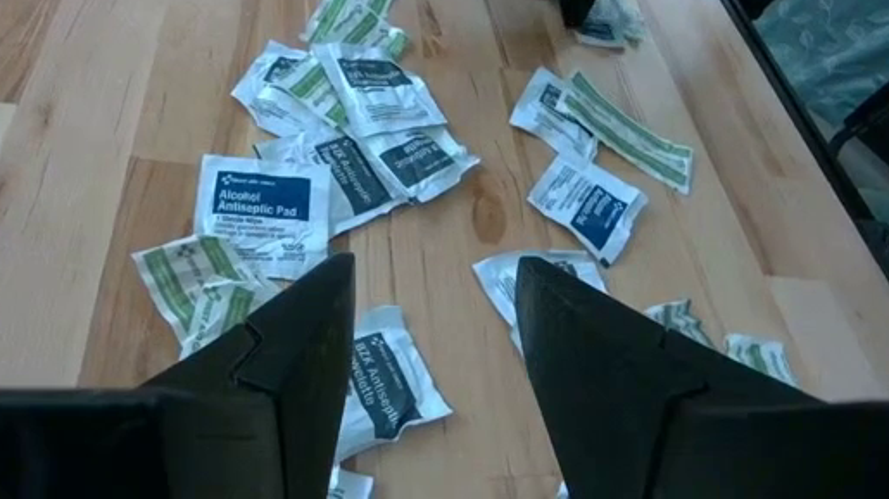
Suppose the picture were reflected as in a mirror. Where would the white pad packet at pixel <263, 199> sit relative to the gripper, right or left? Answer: right
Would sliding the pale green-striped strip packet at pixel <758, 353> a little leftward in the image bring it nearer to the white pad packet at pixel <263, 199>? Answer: yes
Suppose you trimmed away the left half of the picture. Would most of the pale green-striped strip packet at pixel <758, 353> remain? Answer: yes
